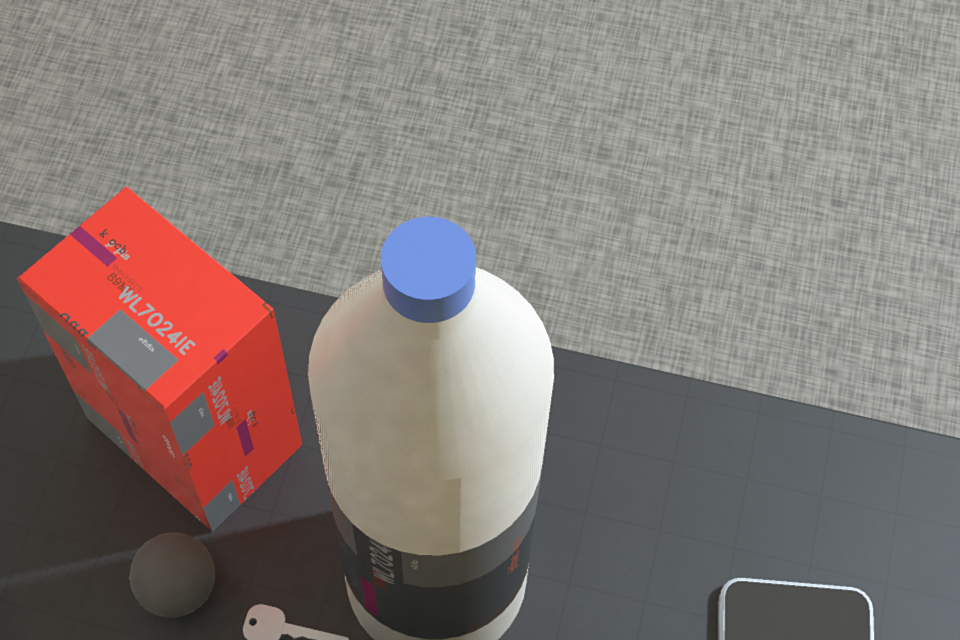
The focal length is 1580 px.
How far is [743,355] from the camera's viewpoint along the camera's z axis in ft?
6.157

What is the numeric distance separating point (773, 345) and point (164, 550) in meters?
1.255

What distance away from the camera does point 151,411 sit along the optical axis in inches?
26.45

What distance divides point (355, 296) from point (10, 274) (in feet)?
1.192

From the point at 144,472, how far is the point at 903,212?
1.386m

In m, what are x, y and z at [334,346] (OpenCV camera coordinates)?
(-0.050, 0.009, 0.546)

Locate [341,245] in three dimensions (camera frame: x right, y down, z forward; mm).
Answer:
(-170, -91, 1937)

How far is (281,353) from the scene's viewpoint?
708mm

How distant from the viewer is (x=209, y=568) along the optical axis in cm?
74.2

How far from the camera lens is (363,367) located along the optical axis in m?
0.530

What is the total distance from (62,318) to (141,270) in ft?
0.127

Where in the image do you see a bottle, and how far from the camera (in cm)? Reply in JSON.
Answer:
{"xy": [432, 437], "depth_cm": 53.4}

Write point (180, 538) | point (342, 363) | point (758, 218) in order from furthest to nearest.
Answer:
1. point (758, 218)
2. point (180, 538)
3. point (342, 363)

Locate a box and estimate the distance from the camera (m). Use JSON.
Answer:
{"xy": [167, 355], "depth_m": 0.659}

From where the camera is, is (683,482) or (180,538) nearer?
(180,538)

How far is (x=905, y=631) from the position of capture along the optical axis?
762 millimetres

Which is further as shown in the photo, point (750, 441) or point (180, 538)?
point (750, 441)

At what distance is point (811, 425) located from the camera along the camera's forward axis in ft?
2.663

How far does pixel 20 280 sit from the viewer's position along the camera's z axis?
0.675 meters
